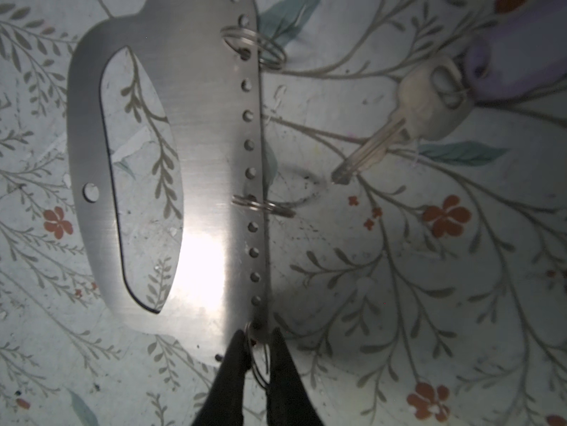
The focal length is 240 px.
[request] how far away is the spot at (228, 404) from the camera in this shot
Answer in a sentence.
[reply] It's roughly 2.4 in from the lens.
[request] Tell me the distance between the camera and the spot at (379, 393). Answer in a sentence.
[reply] It's roughly 4.4 in from the lens.
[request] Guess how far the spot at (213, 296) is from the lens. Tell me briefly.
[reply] Roughly 4.1 in.
